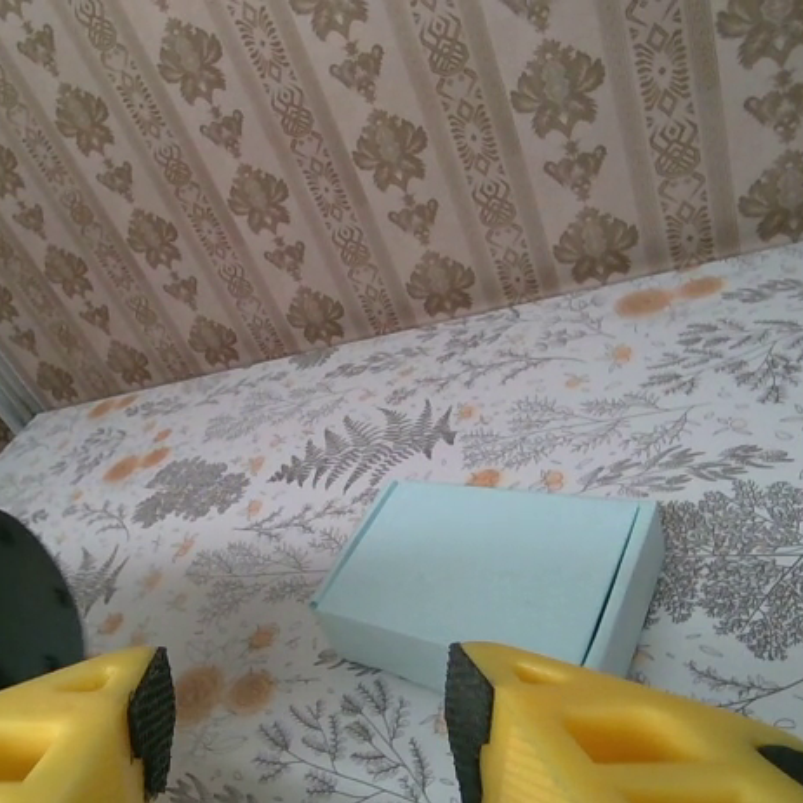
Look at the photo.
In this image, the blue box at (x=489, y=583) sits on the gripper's right.
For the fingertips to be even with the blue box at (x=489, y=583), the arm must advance 19.2 centimeters.
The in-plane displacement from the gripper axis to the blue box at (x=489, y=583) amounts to 9.0 centimeters to the right and 13.9 centimeters down.
